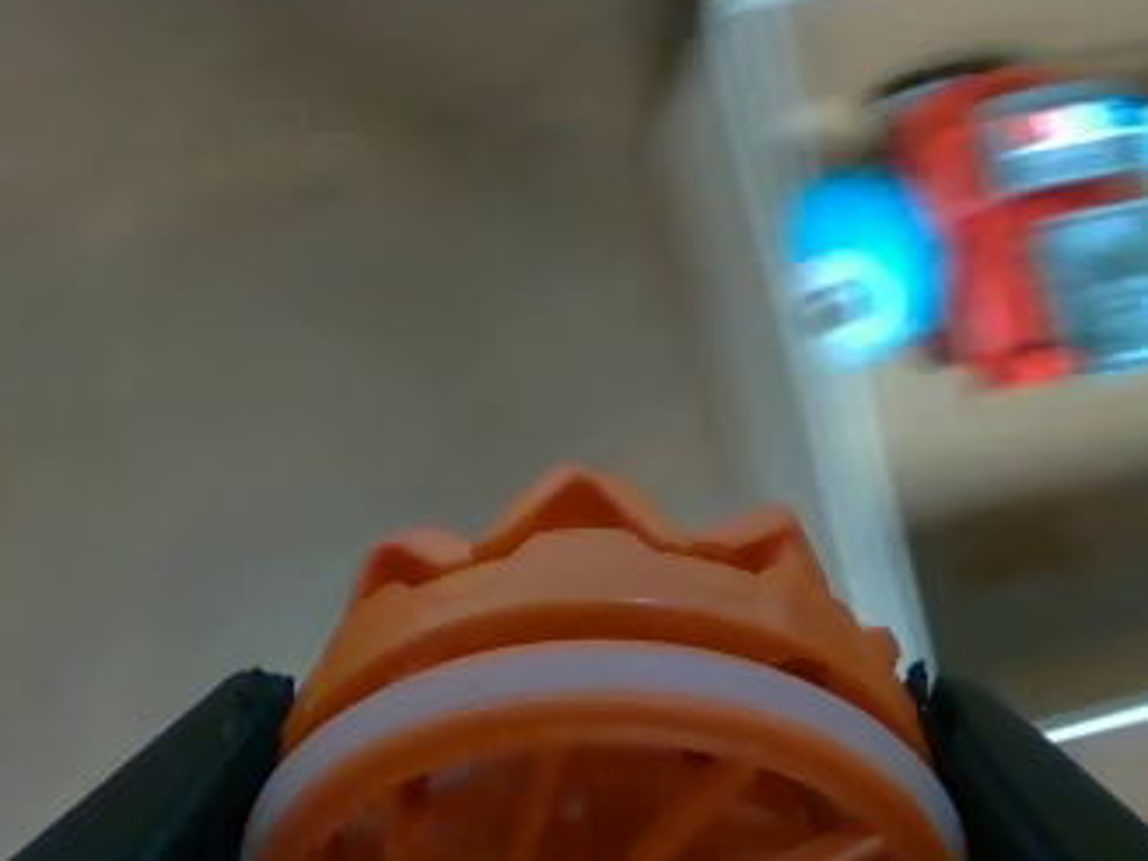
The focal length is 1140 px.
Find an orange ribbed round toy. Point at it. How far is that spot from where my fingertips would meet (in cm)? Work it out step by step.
Where the fingertips would meet: pixel (580, 736), depth: about 9.5 cm
Orange ribbed round toy: pixel (607, 775), depth: about 7.3 cm
Ahead = object depth - fingertip depth = 7.3 - 9.5 = -2.2 cm
Right of the fingertips: about 0.2 cm
Down from the fingertips: about -0.5 cm
Distance = sqrt(ahead^2 + right^2 + down^2) = sqrt((-2.2)^2 + 0.2^2 + (-0.5)^2) = 2.3 cm
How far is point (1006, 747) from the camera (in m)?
0.078
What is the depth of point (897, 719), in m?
0.074
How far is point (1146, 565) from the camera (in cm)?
36.1
